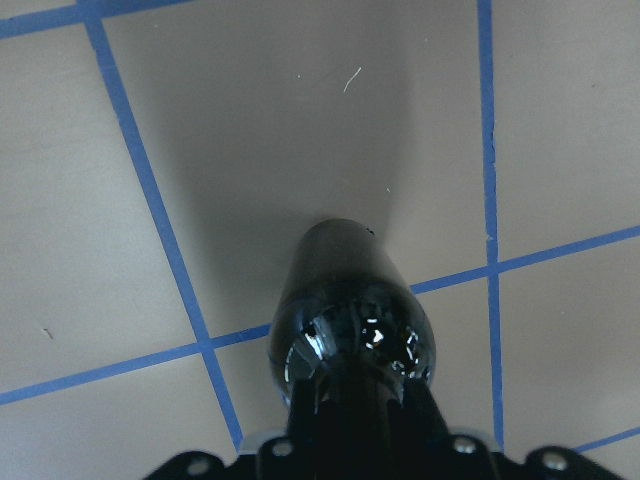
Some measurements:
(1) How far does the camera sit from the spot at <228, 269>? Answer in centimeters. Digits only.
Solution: 34.1
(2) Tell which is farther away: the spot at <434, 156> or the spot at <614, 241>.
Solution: spot at <614, 241>
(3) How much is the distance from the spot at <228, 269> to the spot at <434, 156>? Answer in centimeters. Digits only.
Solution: 17.2
